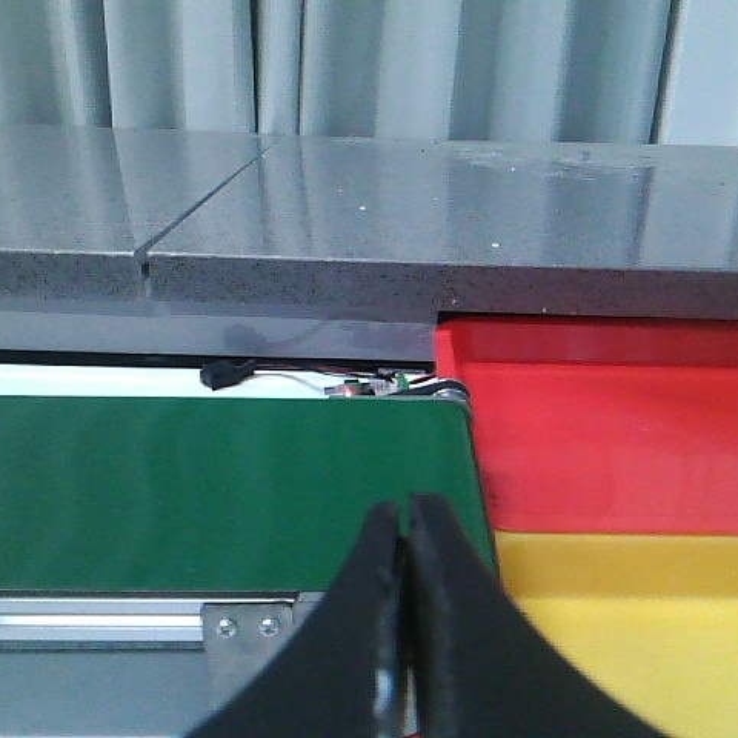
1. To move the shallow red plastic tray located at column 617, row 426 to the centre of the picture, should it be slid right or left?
left
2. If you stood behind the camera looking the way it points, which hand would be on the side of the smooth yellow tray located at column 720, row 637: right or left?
right
